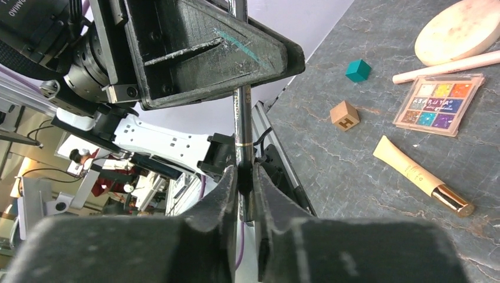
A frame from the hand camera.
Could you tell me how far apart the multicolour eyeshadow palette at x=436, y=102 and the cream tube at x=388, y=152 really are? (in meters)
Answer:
0.076
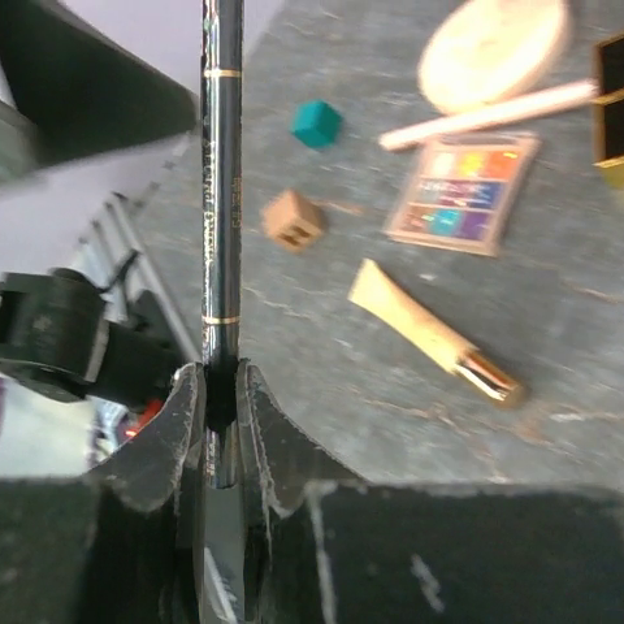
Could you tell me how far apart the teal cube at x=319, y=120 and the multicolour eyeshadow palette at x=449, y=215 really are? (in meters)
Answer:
0.146
